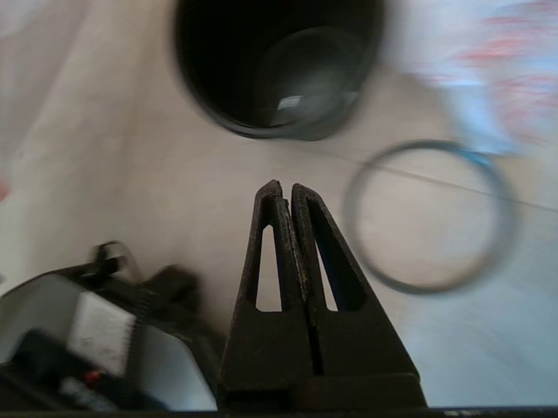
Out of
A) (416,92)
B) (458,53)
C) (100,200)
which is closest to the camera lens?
(458,53)

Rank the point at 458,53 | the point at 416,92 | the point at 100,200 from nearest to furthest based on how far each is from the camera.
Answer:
the point at 458,53, the point at 416,92, the point at 100,200

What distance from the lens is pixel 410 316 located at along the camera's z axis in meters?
0.642

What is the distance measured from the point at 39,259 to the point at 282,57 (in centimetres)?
70.2

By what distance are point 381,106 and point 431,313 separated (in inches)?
14.08

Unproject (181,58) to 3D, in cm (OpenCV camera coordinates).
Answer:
(-12.1, -18.6, 45.7)

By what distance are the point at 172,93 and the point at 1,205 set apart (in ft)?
1.711

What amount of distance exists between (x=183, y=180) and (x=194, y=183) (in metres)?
0.024

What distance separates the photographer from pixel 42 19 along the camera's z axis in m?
0.803

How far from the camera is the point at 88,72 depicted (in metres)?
0.781

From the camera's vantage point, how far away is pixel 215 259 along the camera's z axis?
72.2 centimetres

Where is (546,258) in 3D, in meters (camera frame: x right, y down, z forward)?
(0.413, 0.076, 0.594)

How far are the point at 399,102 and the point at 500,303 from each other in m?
0.365

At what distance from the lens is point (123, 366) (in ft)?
1.618

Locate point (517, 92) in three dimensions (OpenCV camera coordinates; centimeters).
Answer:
(32.8, -16.2, 53.0)

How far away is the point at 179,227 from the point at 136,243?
0.108m

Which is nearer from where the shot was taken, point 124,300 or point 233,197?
point 124,300

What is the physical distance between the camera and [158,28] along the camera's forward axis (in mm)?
728

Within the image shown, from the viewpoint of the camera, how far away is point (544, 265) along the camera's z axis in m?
0.595

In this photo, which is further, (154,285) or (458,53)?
(154,285)

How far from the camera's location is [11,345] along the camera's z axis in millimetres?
543

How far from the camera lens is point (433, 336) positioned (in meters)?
0.636

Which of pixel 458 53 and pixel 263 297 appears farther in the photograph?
pixel 263 297
